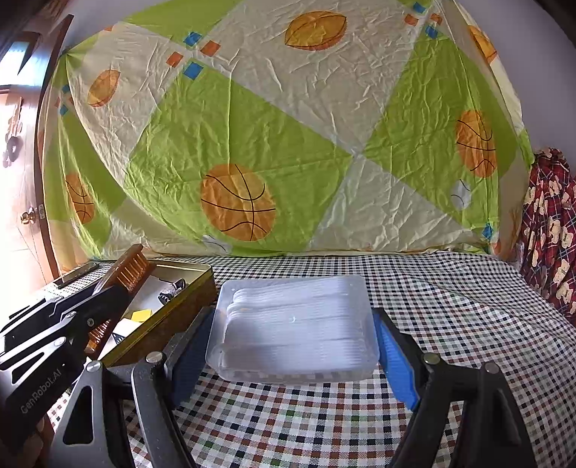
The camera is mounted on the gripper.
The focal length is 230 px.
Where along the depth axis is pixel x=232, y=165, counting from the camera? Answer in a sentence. Seen from the camera, pixel x=232, y=165 lies at a depth of 0.43 m.
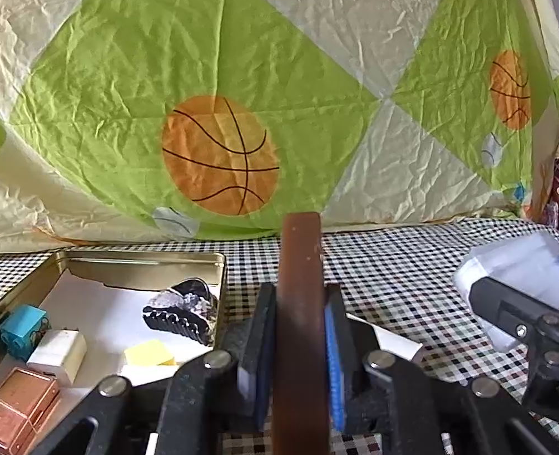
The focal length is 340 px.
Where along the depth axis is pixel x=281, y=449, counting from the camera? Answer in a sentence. Seen from the camera, pixel x=281, y=449 lies at a depth of 0.08 m.
